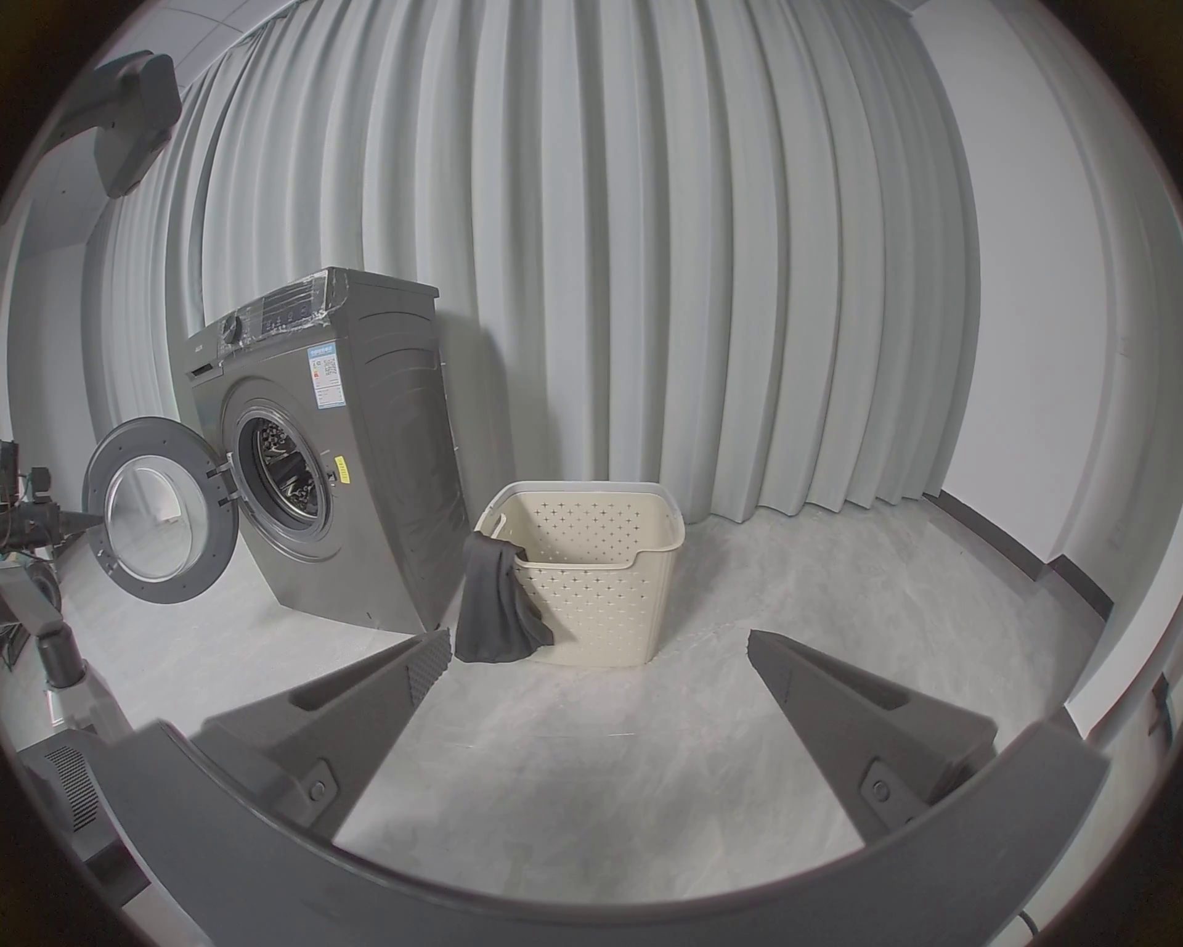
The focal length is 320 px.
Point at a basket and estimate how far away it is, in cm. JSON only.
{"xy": [601, 547], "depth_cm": 80.0}
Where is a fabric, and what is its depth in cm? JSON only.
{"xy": [692, 228], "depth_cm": 79.2}
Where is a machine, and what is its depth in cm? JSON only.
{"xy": [318, 445], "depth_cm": 50.2}
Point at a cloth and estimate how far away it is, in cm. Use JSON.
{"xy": [499, 626], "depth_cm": 53.2}
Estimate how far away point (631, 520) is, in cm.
76.2
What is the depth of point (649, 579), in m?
0.543
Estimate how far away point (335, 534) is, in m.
0.582
